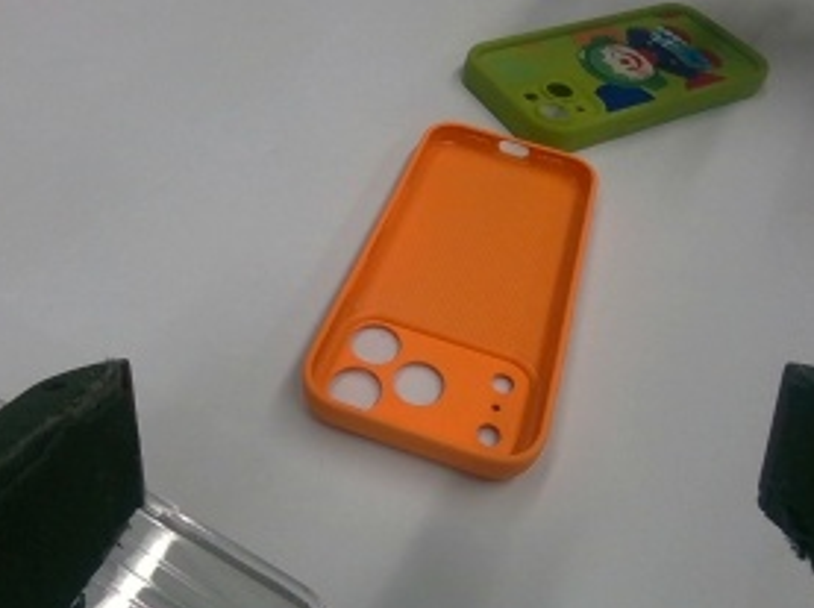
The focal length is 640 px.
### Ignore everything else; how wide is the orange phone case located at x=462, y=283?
I'd put it at 7.6 centimeters.

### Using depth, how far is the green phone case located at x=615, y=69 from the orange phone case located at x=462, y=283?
16.1 centimeters or so.

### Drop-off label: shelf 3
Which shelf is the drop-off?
The drop-off is shelf 3.

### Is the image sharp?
No, the image is somewhat soft and grainy.

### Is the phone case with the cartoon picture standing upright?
No, it is lying flat on the surface.

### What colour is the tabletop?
The tabletop is a whitish grey.

